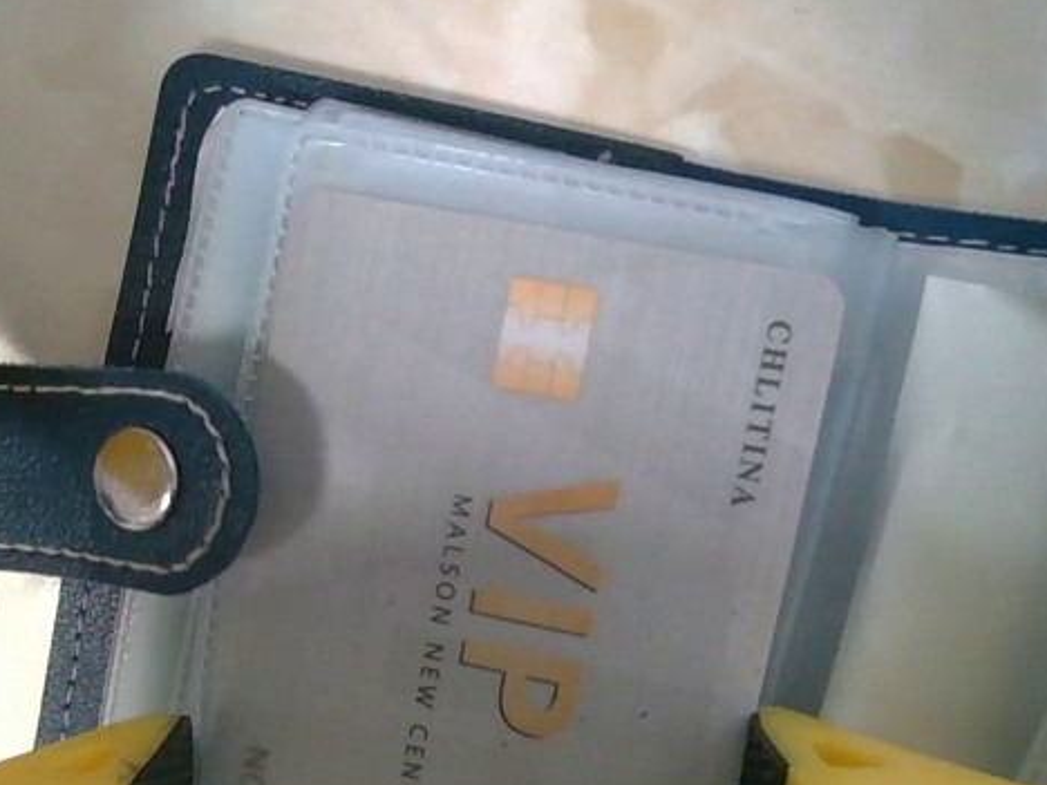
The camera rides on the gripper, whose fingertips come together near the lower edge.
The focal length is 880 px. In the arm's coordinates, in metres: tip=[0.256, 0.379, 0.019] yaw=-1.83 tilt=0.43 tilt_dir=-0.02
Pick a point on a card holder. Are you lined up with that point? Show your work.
Card holder: at (177, 173)
Spot straight below the gripper: (460, 760)
Error right in the image ~ -0.031 m
Error up in the image ~ 0.064 m
Image right, in the arm's axes = (cos(yaw), sin(yaw)) = (cos(-1.83), sin(-1.83)) = (-0.256, -0.967)
Image up, in the arm's axes = (-sin(yaw), cos(yaw)) = (0.967, -0.256)
Move = error right * image right + error up * image up = -0.031 * (-0.256, -0.967) + 0.064 * (0.967, -0.256) = (0.070, 0.014) m
New position = tip + move = (0.256, 0.379) + (0.070, 0.014) = (0.326, 0.393) m
Distance to move = sqrt(0.070**2 + 0.014**2) = 0.071 m
Lined up (within 0.02 m)? 0.071 >= 0.02, so no
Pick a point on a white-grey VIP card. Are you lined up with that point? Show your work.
White-grey VIP card: at (564, 553)
Spot straight below the gripper: (460, 760)
Error right in the image ~ 0.012 m
Error up in the image ~ 0.023 m
Image right, in the arm's axes = (cos(yaw), sin(yaw)) = (cos(-1.83), sin(-1.83)) = (-0.256, -0.967)
Image up, in the arm's axes = (-sin(yaw), cos(yaw)) = (0.967, -0.256)
Move = error right * image right + error up * image up = 0.012 * (-0.256, -0.967) + 0.023 * (0.967, -0.256) = (0.019, -0.017) m
New position = tip + move = (0.256, 0.379) + (0.019, -0.017) = (0.275, 0.362) m
Distance to move = sqrt(0.019**2 + (-0.017)**2) = 0.025 m
Lined up (within 0.02 m)? 0.025 >= 0.02, so no
